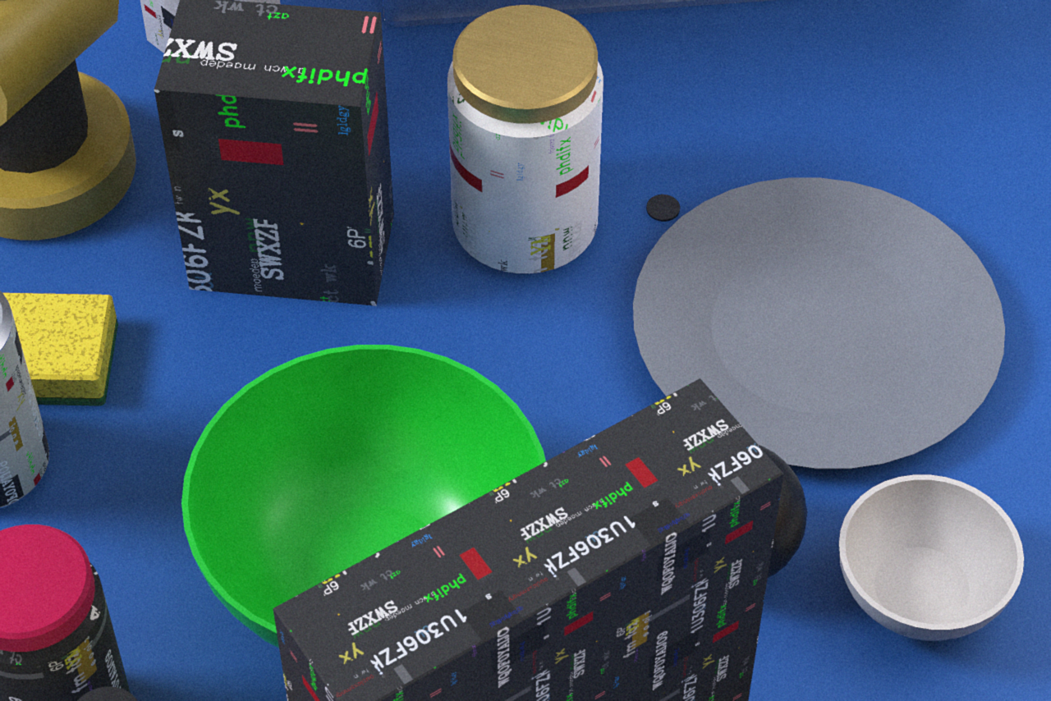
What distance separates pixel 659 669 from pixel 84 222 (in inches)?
20.38

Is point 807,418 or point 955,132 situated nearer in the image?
point 807,418

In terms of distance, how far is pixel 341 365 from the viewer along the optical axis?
47.37 inches

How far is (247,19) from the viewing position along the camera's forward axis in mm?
1215

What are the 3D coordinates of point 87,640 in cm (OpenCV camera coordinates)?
(-19.5, 12.9, 105.0)

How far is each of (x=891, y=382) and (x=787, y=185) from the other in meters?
0.14

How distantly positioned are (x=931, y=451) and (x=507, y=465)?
0.23 m

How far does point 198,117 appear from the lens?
119.9cm

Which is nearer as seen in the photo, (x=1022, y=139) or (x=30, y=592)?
(x=30, y=592)

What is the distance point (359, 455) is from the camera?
1.23 m

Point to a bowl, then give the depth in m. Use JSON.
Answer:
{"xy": [929, 556], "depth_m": 1.202}

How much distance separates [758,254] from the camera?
1.32 m

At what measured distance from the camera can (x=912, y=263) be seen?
4.311 ft

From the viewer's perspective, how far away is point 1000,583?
1.18m

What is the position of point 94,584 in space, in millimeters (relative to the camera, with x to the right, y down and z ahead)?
(-193, 105, 1060)

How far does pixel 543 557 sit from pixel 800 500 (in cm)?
31.0

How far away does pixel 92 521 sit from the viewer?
1.22 metres

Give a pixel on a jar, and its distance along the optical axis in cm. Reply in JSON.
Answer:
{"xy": [525, 138], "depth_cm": 122.6}

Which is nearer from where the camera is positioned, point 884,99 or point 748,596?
point 748,596
